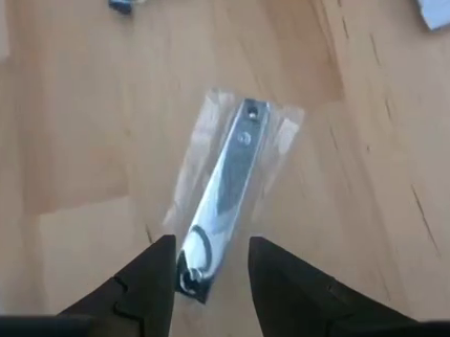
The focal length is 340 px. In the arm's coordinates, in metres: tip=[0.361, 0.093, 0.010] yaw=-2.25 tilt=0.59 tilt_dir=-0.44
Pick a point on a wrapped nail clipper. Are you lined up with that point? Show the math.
Wrapped nail clipper: pixel (222, 185)
Going straight down, the gripper lands at: (220, 249)
Offset right in the image ≈ 0.001 m
Offset up in the image ≈ 0.023 m
Image right, in the arm's axes = (cos(yaw), sin(yaw)) = (cos(-2.25), sin(-2.25)) = (-0.628, -0.778)
Image up, in the arm's axes = (-sin(yaw), cos(yaw)) = (0.778, -0.628)
Move = offset right × image right + offset up × image up = 0.001 × (-0.628, -0.778) + 0.023 × (0.778, -0.628) = (0.017, -0.015) m
Goal = tip + move = (0.361, 0.093) + (0.017, -0.015) = (0.378, 0.078) m
Distance to move = √(0.017² + (-0.015)²) = 0.023 m
Lined up (within 0.02 m)? 0.023 ≥ 0.02, so no
